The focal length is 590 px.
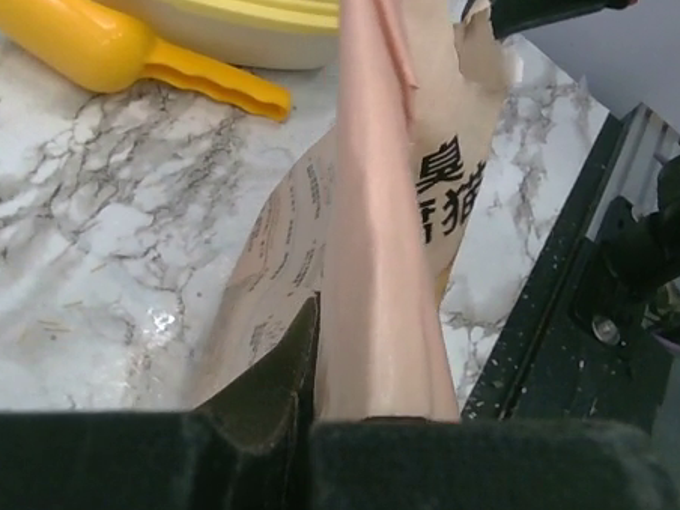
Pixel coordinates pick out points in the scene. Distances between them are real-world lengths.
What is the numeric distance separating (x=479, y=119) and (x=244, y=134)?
306 mm

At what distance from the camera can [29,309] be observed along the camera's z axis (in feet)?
1.095

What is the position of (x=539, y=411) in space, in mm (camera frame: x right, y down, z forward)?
(155, 121, 455)

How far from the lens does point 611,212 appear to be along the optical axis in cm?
61.6

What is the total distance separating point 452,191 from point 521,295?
35.6 centimetres

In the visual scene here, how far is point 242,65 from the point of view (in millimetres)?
481

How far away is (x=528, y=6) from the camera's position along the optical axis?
26.4cm

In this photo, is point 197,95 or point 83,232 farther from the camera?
point 197,95

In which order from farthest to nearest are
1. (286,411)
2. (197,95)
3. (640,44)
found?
(640,44) → (197,95) → (286,411)

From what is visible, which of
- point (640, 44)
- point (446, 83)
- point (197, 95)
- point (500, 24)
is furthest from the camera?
point (640, 44)

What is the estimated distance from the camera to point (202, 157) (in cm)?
43.3

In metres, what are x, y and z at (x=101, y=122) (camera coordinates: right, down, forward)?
(-0.166, -0.092, 0.410)

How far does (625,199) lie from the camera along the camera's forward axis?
63.8cm

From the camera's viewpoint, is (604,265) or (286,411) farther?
(604,265)

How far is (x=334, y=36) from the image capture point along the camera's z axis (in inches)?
18.14

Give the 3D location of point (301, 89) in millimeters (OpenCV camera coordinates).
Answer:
(-33, -144, 511)

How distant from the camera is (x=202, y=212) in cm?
41.1

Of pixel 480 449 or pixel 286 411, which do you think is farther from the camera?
pixel 286 411

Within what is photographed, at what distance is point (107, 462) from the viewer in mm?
33

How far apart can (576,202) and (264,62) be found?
351mm

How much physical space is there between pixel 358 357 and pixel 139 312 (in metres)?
0.305

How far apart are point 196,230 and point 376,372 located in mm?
341
